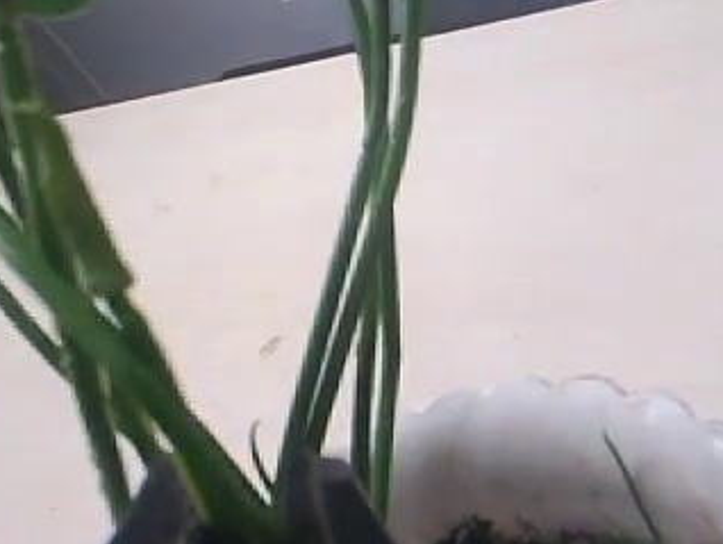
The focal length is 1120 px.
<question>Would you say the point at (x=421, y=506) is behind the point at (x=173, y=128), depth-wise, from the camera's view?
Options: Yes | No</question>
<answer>No</answer>
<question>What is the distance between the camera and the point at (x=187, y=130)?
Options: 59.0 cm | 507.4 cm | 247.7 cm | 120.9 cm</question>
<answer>59.0 cm</answer>
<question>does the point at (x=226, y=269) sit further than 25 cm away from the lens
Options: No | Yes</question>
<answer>Yes</answer>
